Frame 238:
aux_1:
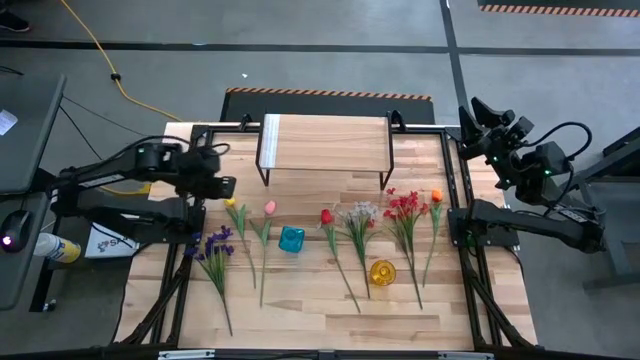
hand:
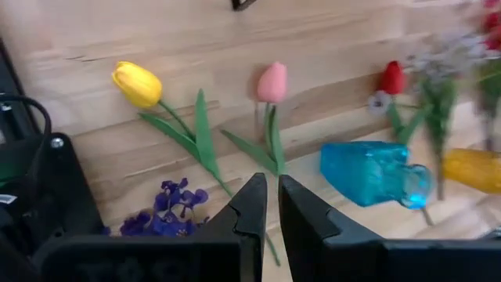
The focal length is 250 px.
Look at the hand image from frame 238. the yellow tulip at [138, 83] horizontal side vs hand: left
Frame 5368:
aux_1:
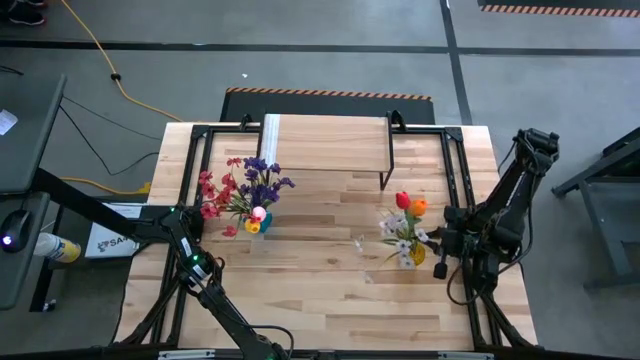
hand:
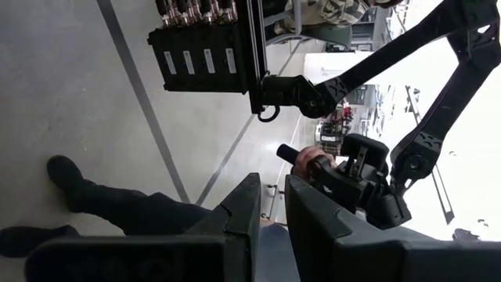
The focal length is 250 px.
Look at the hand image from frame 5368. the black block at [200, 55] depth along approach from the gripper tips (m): 0.39
